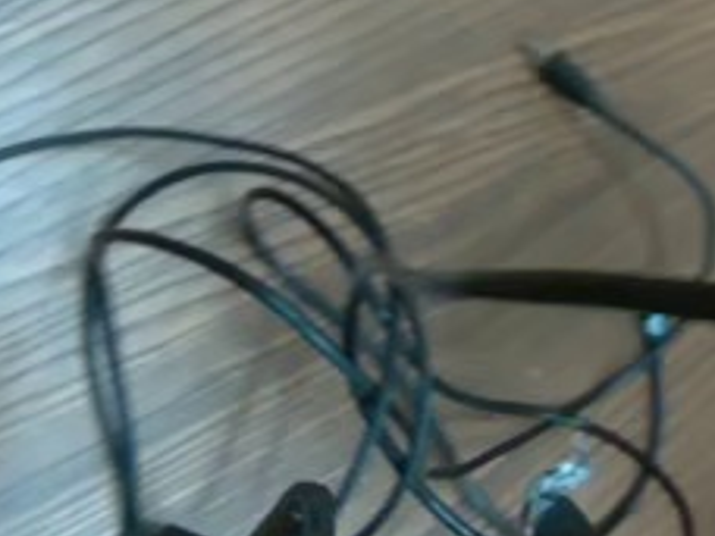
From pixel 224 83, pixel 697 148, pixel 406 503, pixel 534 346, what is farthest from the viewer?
pixel 697 148

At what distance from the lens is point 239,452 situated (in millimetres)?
416

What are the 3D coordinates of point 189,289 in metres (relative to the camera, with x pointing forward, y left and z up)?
(0.407, 0.064, -0.008)

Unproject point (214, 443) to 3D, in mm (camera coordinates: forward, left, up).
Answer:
(411, 55, -68)

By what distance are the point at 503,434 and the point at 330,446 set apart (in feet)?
0.28

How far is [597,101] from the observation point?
48.6 centimetres

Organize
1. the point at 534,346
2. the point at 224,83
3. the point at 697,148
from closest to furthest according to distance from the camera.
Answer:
1. the point at 224,83
2. the point at 534,346
3. the point at 697,148

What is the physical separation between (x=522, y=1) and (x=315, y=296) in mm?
174

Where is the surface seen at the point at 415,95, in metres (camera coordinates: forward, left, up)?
(0.449, -0.026, 0.077)

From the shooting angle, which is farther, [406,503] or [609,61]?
[609,61]

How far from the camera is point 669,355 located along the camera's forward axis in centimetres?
50.9

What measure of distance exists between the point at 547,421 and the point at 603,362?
0.04 meters

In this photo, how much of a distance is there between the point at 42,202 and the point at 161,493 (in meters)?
0.12

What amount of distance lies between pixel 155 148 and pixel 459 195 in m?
0.14

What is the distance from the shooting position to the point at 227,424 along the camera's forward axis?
0.41 metres

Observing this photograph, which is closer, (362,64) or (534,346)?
(362,64)

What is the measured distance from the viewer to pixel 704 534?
516mm

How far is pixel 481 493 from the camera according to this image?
1.515 ft

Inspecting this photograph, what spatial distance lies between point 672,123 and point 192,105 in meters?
0.25

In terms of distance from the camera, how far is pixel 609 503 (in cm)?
49.2

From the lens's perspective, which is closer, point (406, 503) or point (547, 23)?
point (406, 503)

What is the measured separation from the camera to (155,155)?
40.2 cm

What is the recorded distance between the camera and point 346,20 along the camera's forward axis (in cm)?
43.6
